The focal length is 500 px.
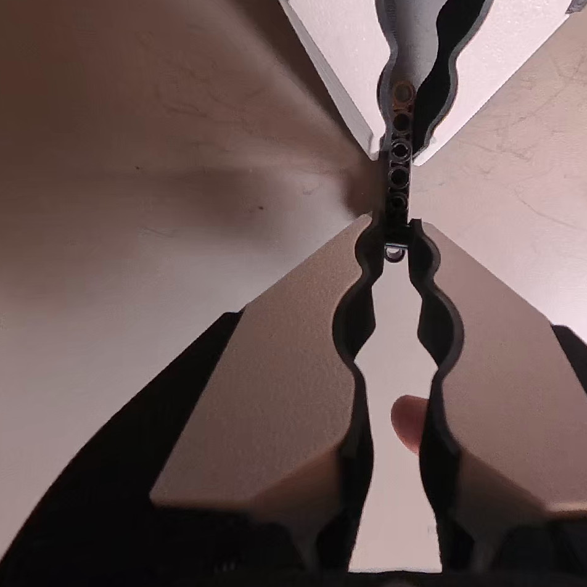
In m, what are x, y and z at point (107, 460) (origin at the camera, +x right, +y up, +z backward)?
(-0.024, -0.023, -0.077)

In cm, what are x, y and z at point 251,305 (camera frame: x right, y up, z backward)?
(-0.7, -0.2, -10.2)

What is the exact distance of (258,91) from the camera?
159 mm

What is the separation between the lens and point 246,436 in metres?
0.076

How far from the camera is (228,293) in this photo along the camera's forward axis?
7.37 inches

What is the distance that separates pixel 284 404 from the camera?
0.262 ft

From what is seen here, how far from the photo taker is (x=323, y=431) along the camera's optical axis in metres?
0.074

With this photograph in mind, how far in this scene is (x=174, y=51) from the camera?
15.8 cm

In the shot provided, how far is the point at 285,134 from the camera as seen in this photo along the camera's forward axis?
0.534 ft

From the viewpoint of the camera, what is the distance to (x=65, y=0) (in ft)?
0.513

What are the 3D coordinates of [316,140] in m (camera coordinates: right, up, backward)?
(0.009, 0.050, -0.162)

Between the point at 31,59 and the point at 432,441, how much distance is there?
0.529ft

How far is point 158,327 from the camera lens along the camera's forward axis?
0.196 metres
